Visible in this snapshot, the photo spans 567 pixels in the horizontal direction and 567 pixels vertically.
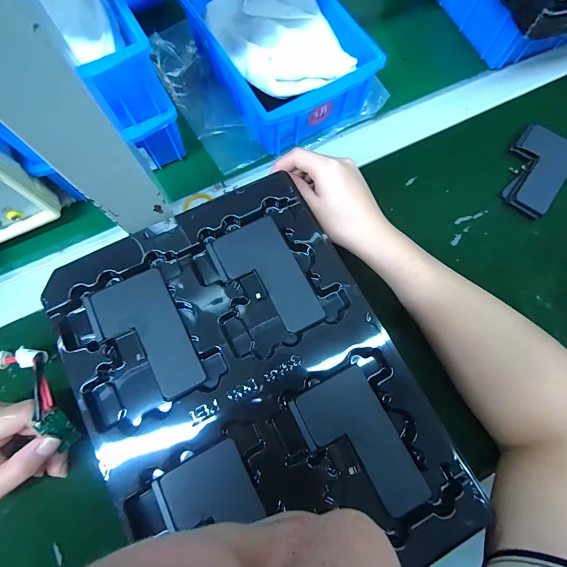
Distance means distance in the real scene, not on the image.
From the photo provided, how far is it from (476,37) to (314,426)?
0.46 metres

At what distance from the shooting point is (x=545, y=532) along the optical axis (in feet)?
0.62

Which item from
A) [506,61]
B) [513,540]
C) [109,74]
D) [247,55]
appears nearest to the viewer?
[513,540]

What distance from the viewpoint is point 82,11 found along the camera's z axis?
0.842 ft

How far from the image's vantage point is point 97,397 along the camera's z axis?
0.736 feet

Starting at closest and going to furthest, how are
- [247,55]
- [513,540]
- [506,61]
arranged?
[513,540], [247,55], [506,61]

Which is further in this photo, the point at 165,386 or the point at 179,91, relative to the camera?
the point at 179,91

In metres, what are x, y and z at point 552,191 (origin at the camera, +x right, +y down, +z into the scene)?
(0.271, -0.092, 0.321)

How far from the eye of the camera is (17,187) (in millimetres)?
265

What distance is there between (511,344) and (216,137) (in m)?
0.34

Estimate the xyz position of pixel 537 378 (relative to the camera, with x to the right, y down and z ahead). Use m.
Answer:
(0.175, 0.066, 0.221)

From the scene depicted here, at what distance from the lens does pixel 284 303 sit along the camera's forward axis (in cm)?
24.8

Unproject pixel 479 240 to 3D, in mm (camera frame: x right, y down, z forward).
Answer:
(196, -43, 320)

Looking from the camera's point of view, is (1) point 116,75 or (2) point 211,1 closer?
(1) point 116,75

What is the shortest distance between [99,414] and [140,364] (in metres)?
0.04

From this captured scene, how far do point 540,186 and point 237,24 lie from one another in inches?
14.17

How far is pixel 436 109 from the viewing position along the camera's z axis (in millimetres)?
364

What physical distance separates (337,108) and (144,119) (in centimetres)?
18.9

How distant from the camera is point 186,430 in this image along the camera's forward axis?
216 mm

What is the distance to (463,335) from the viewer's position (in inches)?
9.63

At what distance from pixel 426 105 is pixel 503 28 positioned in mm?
101

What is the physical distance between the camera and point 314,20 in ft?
1.09

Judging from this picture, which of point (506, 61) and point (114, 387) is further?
point (506, 61)
